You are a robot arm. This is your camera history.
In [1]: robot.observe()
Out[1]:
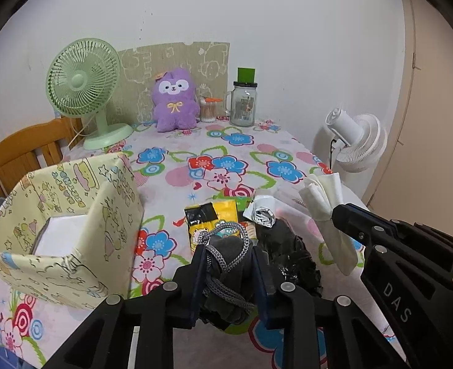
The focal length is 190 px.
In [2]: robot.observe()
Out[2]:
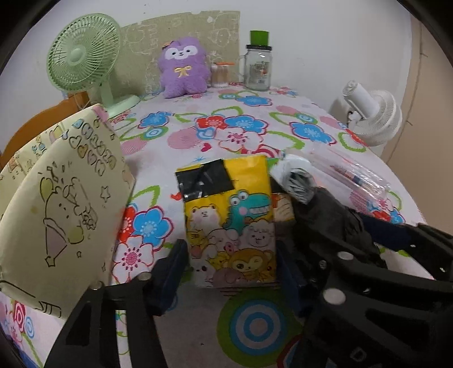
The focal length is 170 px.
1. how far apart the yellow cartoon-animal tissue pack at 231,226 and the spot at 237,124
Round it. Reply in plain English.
Just about 21cm.
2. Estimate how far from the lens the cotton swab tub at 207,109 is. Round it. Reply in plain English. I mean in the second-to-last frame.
It's 57cm away.
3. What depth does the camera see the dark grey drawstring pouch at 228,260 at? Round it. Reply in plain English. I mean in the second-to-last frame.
That's 10cm.
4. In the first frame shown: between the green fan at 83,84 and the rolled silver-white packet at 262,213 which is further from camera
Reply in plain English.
I think the green fan.
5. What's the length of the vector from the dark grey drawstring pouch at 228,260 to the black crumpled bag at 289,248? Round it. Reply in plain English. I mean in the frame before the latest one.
Best guess: 9cm.
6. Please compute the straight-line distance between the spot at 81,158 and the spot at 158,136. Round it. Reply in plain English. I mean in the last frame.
They're about 18cm apart.
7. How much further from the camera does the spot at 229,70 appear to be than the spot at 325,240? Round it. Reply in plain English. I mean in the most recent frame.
33cm.
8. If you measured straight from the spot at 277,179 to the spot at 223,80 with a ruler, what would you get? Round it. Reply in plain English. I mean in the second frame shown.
approx 46cm
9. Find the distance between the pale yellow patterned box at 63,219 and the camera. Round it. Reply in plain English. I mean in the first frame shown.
Approximately 21cm.
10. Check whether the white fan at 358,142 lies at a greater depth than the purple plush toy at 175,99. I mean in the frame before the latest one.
yes
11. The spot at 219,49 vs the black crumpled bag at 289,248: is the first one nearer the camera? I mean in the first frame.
no
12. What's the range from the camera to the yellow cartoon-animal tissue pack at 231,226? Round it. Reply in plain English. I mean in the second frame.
9cm from the camera.
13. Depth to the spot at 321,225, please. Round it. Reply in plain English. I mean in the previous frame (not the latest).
Its depth is about 15cm.
